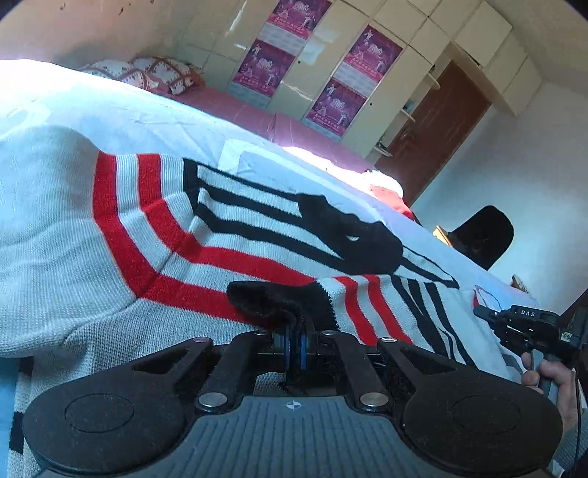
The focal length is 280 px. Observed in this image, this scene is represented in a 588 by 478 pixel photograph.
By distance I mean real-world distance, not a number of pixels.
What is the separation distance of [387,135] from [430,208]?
1161 mm

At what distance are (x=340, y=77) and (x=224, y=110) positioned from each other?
136.4 centimetres

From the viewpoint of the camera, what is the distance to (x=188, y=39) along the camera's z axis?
5.834 ft

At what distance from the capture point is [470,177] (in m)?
2.808

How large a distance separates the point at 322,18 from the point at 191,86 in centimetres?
134.6

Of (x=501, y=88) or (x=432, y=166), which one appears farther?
(x=432, y=166)

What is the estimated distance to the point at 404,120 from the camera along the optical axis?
109.81 inches

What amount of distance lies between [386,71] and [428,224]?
2.051m

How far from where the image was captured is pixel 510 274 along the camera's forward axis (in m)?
2.055

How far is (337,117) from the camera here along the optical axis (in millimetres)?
2388

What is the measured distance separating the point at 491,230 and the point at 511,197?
465 millimetres

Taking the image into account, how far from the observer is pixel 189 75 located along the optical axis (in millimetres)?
1346

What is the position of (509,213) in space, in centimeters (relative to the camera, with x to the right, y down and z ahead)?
(226.3, -41.2, 218.8)

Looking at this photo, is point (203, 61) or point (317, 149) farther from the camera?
point (203, 61)

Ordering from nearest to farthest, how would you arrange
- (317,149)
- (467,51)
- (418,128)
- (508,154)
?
(317,149) < (467,51) < (508,154) < (418,128)

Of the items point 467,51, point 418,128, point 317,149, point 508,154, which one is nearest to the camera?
point 317,149

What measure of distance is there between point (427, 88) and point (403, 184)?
135.1 centimetres

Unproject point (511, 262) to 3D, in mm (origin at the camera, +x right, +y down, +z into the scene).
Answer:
(2148, 94, 2069)

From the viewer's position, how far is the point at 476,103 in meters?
2.549

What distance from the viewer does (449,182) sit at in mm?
3131

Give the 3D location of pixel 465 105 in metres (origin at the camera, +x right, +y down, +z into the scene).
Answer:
(2.177, -1.854, 2.591)

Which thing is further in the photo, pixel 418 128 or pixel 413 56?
pixel 418 128

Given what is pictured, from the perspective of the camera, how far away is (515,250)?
80.61 inches
